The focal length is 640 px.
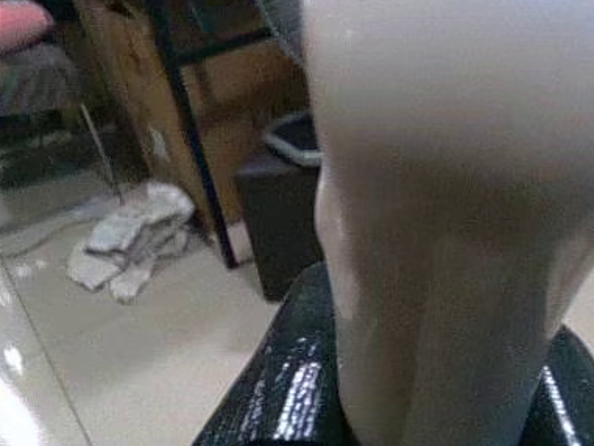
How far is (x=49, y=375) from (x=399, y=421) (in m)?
1.290

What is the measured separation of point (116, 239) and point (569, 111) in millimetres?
1455

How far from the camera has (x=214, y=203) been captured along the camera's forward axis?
1349 mm

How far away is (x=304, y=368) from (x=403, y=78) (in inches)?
1.17

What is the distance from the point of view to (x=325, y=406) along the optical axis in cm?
6.1

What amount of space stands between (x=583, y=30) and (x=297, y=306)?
0.134 feet

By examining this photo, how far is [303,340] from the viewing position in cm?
6.7

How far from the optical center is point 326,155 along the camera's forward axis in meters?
0.061

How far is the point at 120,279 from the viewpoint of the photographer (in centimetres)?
143.3

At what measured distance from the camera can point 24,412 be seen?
3.790 ft

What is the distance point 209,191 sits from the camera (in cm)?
133.6

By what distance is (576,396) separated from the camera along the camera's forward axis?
0.195 ft

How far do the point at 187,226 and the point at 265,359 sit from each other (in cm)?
148.5

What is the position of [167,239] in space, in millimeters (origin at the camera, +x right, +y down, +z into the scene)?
(-291, 40, 1482)

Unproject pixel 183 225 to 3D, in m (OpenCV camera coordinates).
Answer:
(-0.258, 0.008, 1.495)

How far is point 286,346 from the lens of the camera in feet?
0.219

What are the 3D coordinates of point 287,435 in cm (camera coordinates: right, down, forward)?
(-0.1, 2.0, 5.8)
